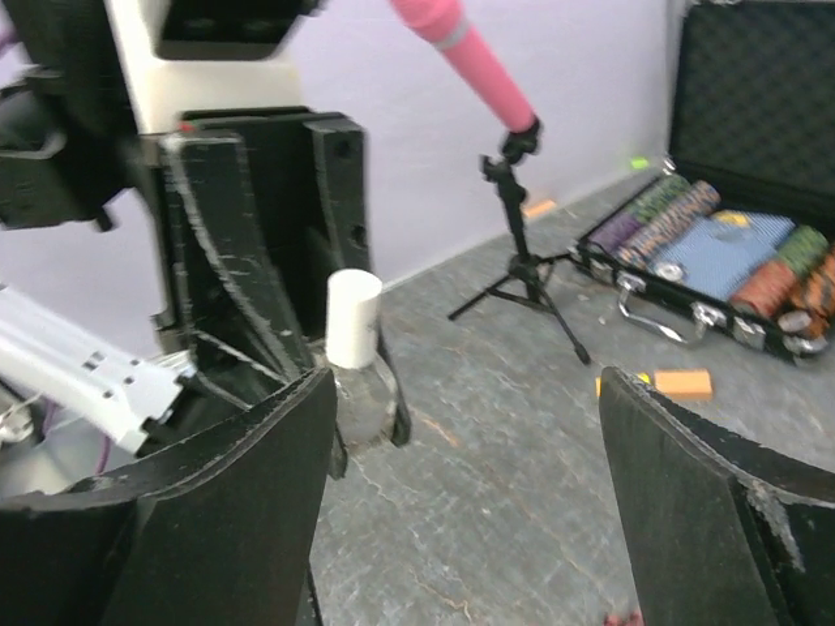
Suppose the small bottle @ (355, 287) were placed in the pink microphone's spot. Would it appear larger in the camera image than it does now?
A: yes
B: no
Answer:
B
Would denying that the small bottle @ (355, 287) is to the left of the pink microphone be a mistake?
A: yes
B: no
Answer:
A
Tap the pink microphone on its side farthest from the small bottle @ (355, 287). Does it scoot right or left as the camera sees it?
A: left
B: right
Answer:
A
If the small bottle @ (355, 287) and the pink microphone were slid sideways until both sat on one line of sight from the camera, which would be hidden behind the other, the small bottle @ (355, 287) or the pink microphone?
A: the small bottle
B: the pink microphone
Answer:
B
